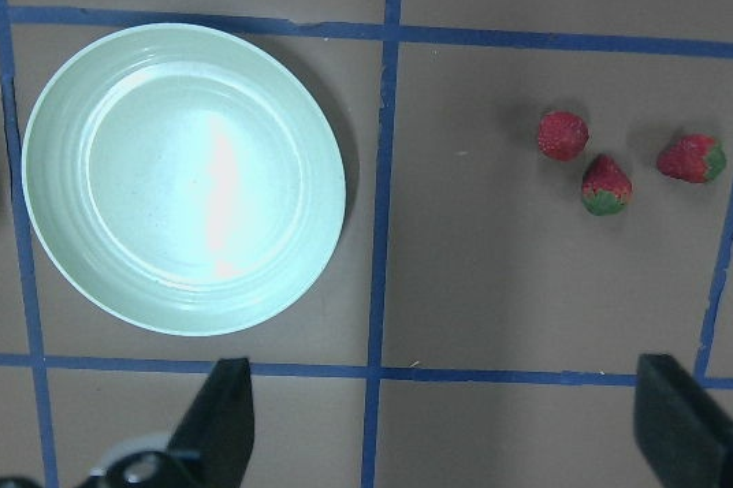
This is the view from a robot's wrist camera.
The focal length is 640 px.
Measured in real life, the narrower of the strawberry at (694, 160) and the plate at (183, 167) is the strawberry.
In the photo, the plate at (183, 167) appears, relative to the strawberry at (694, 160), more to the left.
